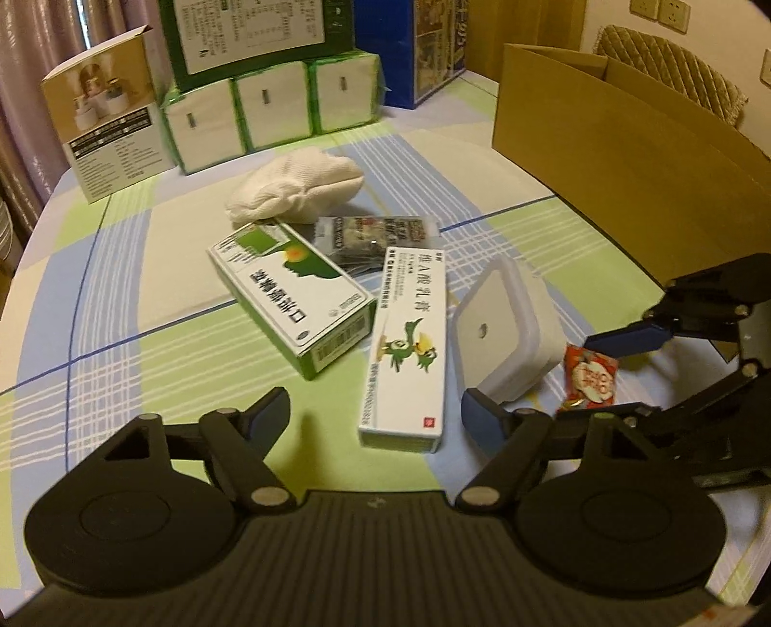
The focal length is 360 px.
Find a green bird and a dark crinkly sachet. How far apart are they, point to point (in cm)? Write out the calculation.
Green bird: pixel (409, 343), depth ≈ 18.3 cm
Dark crinkly sachet: pixel (376, 234), depth ≈ 24.3 cm
Gap in the image plane ≈ 7.0 cm
Depth gap = 24.3 - 18.3 = 6.0 cm
Total distance = √(gap in the image plane² + depth gap²) = √(7.0² + 6.0²) = 9.2 cm
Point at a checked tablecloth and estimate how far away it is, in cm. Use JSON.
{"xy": [145, 270], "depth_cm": 25.8}
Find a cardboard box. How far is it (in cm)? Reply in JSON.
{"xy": [616, 145], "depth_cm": 22.1}
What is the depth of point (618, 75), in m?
0.32
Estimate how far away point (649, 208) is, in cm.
21.8
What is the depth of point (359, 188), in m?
0.25
